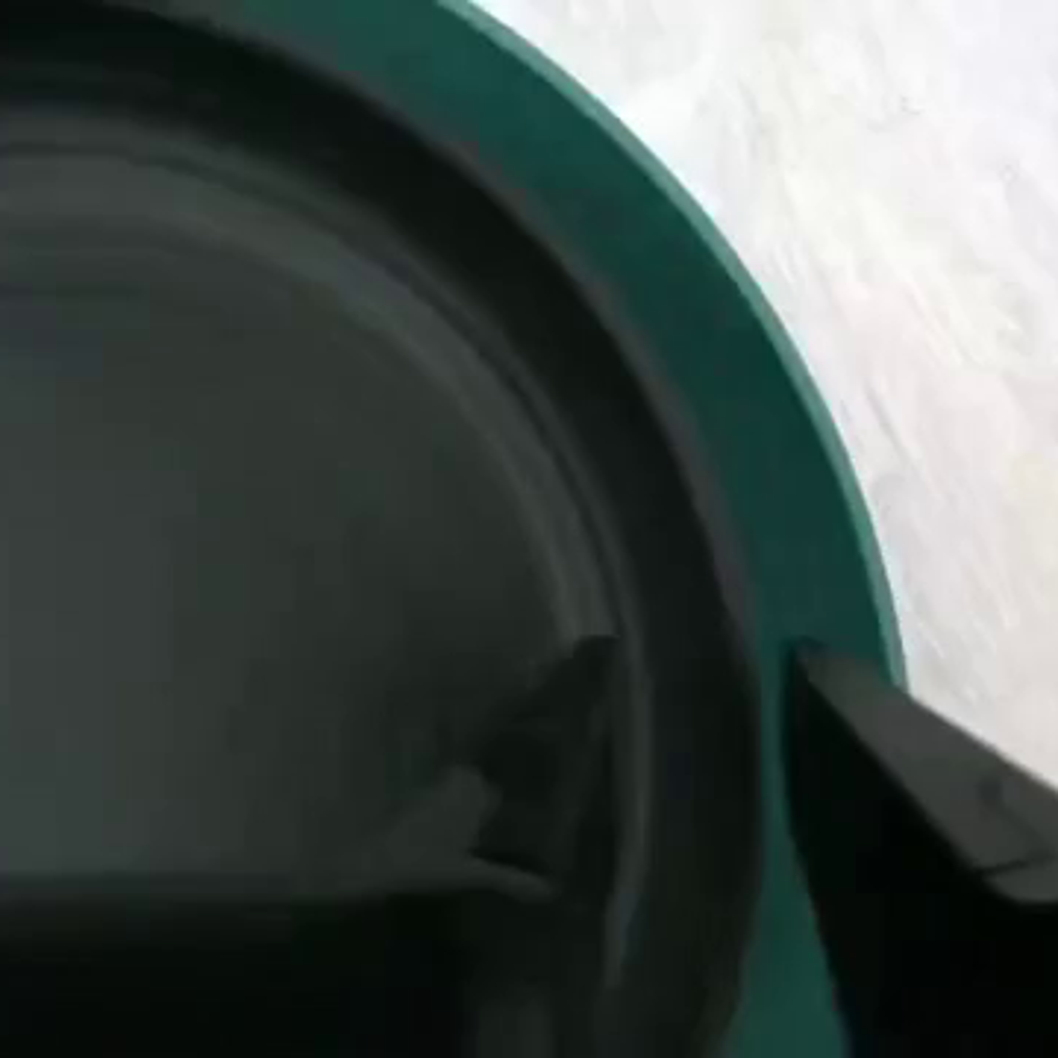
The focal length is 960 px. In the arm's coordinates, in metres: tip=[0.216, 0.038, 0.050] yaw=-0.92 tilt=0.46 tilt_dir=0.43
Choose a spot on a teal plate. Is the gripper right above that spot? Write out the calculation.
Teal plate: pixel (812, 592)
Where the gripper would land: (666, 676)
Offset right in the picture ≈ 0.021 m
Offset up in the picture ≈ 0.013 m
Picture right, in the arm's axes = (cos(yaw), sin(yaw)) = (cos(-0.92), sin(-0.92)) = (0.606, -0.796)
Picture up, in the arm's axes = (-sin(yaw), cos(yaw)) = (0.796, 0.606)
Move = offset right × picture right + offset up × picture up = 0.021 × (0.606, -0.796) + 0.013 × (0.796, 0.606) = (0.023, -0.009) m
New position = tip + move = (0.216, 0.038) + (0.023, -0.009) = (0.239, 0.029) m
Distance to move = √(0.023² + (-0.009)²) = 0.025 m
Lined up (within 0.02 m)? 0.025 ≥ 0.02, so no
